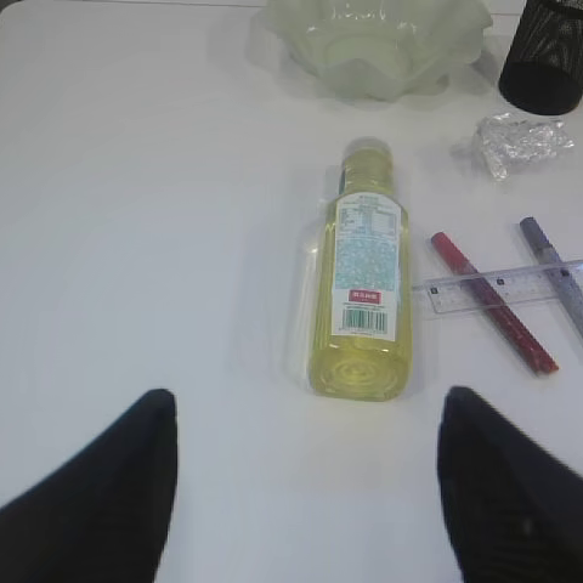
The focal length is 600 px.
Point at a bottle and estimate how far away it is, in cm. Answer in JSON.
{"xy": [362, 340], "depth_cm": 34.1}
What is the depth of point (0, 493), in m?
0.34
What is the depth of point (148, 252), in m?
0.46
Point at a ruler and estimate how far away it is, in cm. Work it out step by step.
Pixel: (524, 284)
Edge pixels: (527, 267), (531, 300)
Apparent size = sqrt((531 - 527)**2 + (300 - 267)**2) = 33 px
Real size ~ 2.6 cm
Depth = focal length * real size / apparent size = 600 * 2.6 / 33 = 47.3 cm
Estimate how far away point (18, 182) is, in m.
0.49
